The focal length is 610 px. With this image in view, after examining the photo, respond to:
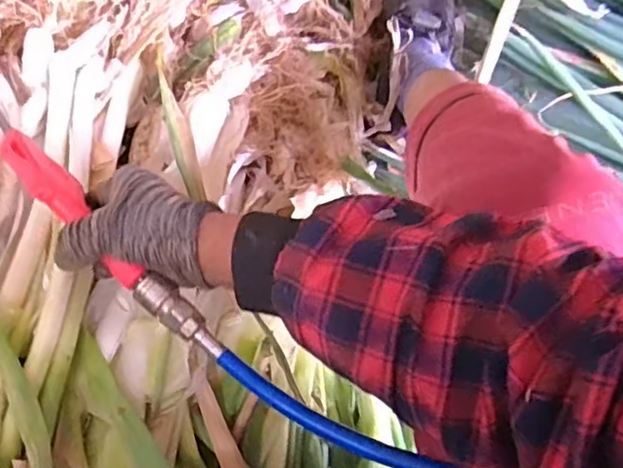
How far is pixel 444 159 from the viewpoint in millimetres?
493

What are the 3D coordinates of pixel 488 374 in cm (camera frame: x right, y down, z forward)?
(8.3, 6.7, 29.2)

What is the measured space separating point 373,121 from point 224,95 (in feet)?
0.944

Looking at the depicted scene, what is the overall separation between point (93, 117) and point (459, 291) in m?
0.367

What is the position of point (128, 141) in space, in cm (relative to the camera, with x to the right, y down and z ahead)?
(-17.1, -8.5, 57.4)

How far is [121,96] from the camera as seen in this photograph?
55.2 centimetres

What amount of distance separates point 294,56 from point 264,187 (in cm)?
16.9

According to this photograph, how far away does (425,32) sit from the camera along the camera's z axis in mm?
745

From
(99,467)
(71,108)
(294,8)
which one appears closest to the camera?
(99,467)

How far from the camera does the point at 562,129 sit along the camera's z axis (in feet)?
2.451

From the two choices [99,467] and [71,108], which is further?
[71,108]

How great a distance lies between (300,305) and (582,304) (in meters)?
0.136

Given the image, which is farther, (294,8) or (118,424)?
(294,8)

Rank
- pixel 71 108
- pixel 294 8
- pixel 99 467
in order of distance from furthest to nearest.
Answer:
pixel 294 8
pixel 71 108
pixel 99 467

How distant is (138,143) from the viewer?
0.564 m

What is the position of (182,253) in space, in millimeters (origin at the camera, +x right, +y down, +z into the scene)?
(-80, 13, 371)

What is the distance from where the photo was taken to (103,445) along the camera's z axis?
42.8 cm

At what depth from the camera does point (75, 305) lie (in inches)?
17.34

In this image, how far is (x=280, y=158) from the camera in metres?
0.690

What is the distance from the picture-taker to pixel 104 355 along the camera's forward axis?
0.458 meters

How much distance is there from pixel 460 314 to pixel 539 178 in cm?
11.5

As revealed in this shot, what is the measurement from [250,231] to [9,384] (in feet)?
0.637
